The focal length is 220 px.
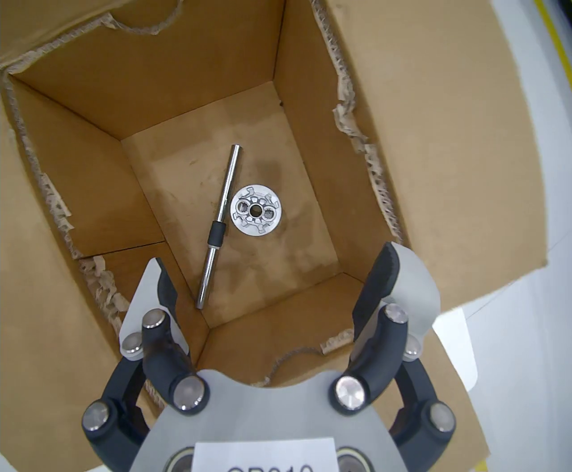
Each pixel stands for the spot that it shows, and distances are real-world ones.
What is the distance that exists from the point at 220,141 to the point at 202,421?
0.301m

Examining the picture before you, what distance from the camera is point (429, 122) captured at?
160 mm

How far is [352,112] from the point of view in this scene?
0.162 metres

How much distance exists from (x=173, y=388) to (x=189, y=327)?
0.757ft

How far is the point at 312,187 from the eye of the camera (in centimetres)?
31.1

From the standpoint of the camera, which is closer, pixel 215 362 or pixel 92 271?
pixel 92 271

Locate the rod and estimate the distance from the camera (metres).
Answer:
(221, 223), 0.289 metres

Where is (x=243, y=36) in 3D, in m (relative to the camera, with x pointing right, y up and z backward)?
(-0.035, 0.197, -0.196)

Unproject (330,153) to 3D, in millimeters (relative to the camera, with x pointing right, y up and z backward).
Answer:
(51, 88, -219)

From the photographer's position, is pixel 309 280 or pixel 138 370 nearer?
pixel 138 370

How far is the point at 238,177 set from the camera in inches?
11.75

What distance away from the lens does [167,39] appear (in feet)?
0.544

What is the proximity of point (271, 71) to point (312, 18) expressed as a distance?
0.421 feet

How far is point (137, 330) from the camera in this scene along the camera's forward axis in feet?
0.282

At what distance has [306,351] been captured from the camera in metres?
0.197

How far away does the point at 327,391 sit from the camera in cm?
6.3

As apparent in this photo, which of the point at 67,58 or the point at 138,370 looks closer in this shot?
the point at 138,370

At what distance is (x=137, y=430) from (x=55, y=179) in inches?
7.32
